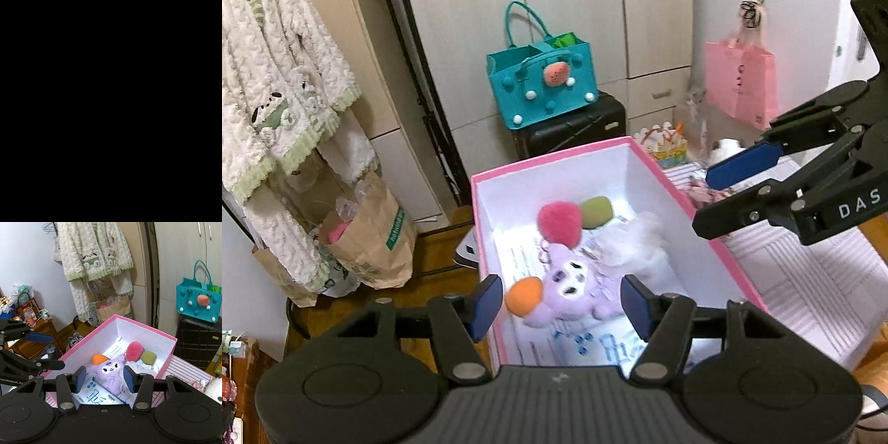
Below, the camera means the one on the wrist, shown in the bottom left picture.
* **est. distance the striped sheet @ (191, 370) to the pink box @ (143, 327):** 20.5 centimeters
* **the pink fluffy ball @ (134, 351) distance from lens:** 36.7 centimeters
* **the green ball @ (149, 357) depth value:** 34.9 centimeters
